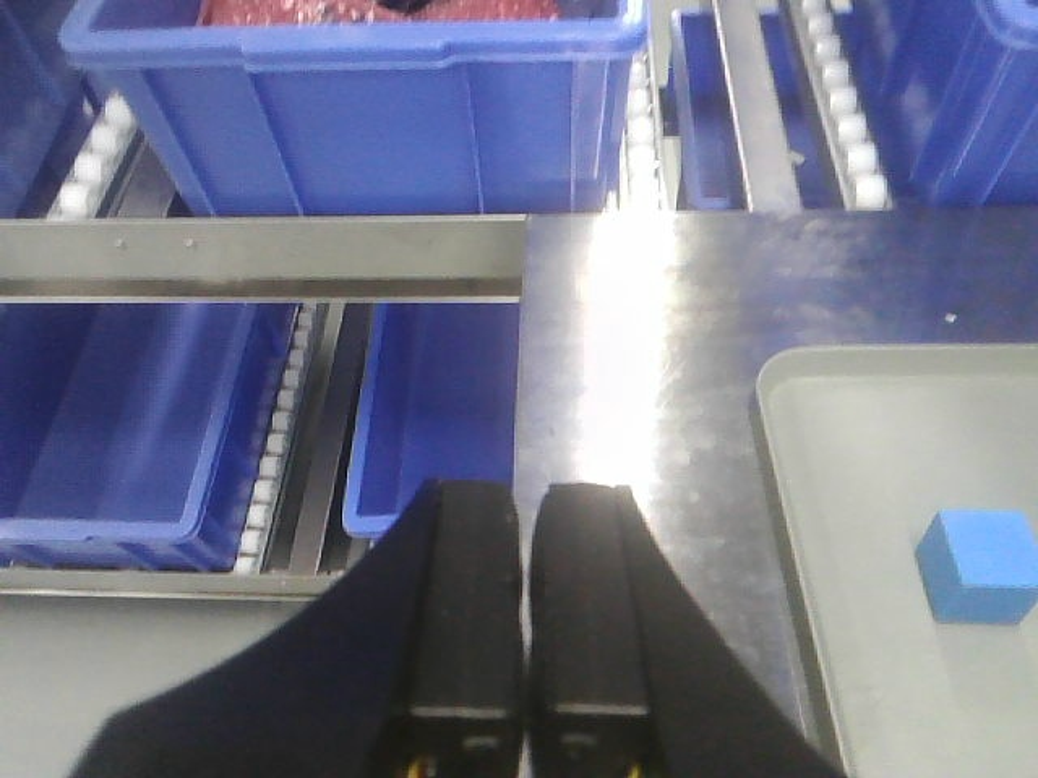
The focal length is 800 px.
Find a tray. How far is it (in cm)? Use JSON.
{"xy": [884, 436], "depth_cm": 42.1}
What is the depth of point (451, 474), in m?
1.05
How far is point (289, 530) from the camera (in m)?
1.10
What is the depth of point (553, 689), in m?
0.08
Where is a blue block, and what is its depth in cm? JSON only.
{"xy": [975, 555], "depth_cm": 33.5}
